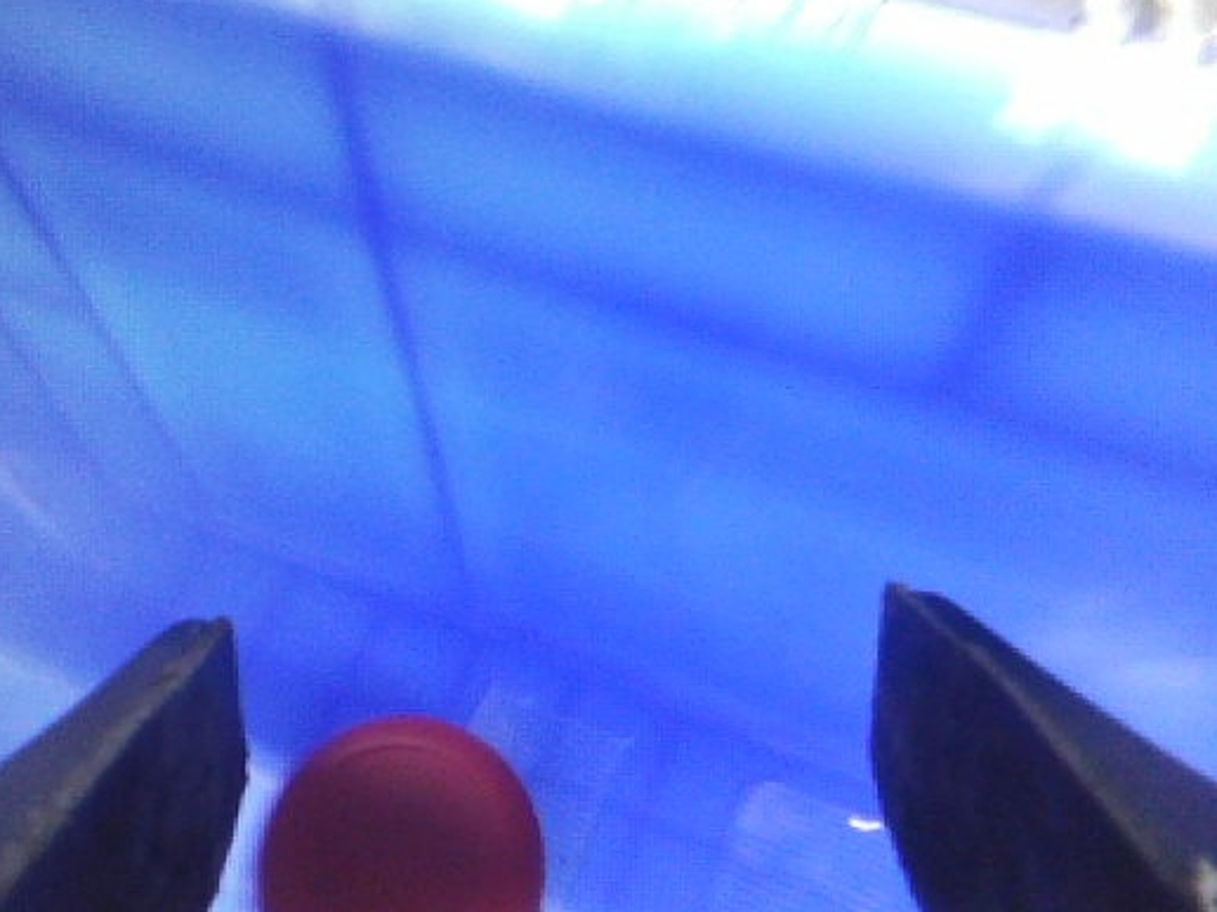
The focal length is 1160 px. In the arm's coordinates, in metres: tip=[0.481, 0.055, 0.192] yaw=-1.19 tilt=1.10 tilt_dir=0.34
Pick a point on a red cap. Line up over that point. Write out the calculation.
Red cap: pixel (402, 840)
Where the gripper would land: (533, 884)
Offset right in the picture ≈ -0.017 m
Offset up in the picture ≈ 0.006 m
Picture right, in the arm's axes = (cos(yaw), sin(yaw)) = (cos(-1.19), sin(-1.19)) = (0.372, -0.928)
Picture up, in the arm's axes = (-sin(yaw), cos(yaw)) = (0.928, 0.372)
Move = offset right × picture right + offset up × picture up = -0.017 × (0.372, -0.928) + 0.006 × (0.928, 0.372) = (-0.001, 0.018) m
Target = tip + move = (0.481, 0.055) + (-0.001, 0.018) = (0.480, 0.073) m
Distance to move = √((-0.001)² + 0.018²) = 0.018 m
Lined up before the move (within 0.02 m)? 0.018 < 0.02, so yes
